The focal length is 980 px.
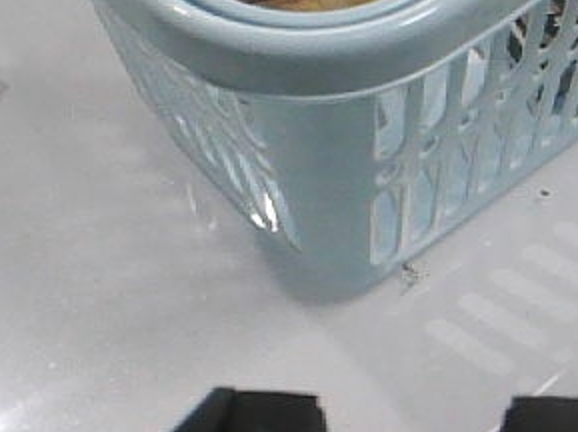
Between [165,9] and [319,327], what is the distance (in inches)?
7.31

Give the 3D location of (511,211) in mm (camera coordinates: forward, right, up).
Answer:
(435, 100, 2)

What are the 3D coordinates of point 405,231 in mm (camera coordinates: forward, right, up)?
(389, 46, -6)

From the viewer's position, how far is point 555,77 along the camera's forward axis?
38.3 centimetres

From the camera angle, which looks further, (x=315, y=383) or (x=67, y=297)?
(x=67, y=297)

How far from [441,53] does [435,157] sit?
0.101m

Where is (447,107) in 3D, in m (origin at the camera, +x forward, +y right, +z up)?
(0.337, 0.055, 0.038)

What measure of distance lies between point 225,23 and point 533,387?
211 mm

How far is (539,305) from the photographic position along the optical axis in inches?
16.06

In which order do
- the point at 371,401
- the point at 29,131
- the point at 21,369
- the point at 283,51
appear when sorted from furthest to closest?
the point at 29,131 > the point at 21,369 > the point at 371,401 > the point at 283,51

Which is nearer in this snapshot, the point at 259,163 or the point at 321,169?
the point at 321,169

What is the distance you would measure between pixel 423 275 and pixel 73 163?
6.88 inches

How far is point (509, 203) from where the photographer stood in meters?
0.438

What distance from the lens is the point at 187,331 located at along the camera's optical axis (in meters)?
0.421

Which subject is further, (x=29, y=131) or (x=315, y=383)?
(x=29, y=131)

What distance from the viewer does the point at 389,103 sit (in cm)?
32.6

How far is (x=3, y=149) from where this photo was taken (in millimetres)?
487

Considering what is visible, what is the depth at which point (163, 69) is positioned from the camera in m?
0.392

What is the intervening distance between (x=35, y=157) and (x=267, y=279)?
0.435ft

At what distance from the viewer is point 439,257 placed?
426mm

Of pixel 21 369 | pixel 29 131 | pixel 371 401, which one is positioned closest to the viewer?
pixel 371 401

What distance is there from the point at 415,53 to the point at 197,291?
204 millimetres

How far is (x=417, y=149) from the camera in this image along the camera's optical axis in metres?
0.341
